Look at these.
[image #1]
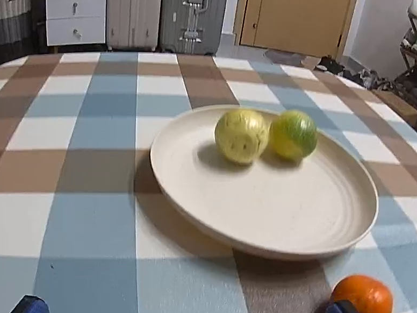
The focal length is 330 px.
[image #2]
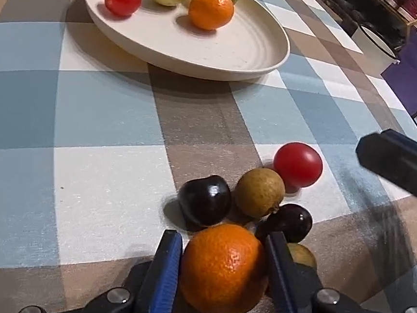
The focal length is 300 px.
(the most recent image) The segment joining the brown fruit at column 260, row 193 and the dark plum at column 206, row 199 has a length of 3.6 centimetres.
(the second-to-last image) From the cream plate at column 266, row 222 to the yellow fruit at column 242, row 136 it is 8.3 centimetres.
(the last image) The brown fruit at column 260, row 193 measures 3.3 centimetres across.
